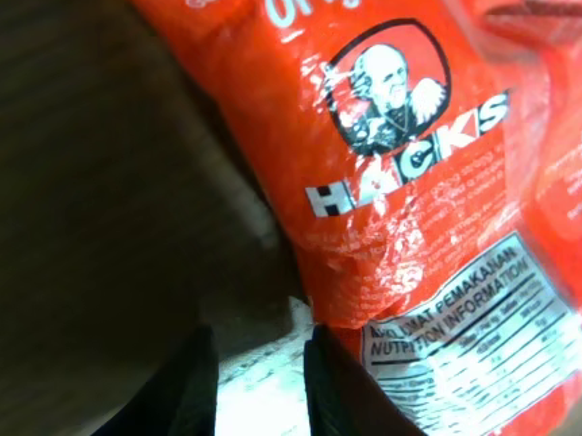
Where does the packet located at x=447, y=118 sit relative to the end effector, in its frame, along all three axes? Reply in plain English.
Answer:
Approximately 1.2in right, 2.1in up and 0.1in back.
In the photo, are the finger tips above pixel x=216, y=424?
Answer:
Yes.
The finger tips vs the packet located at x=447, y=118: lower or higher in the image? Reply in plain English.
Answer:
In the image, the finger tips appear lower than the packet located at x=447, y=118.
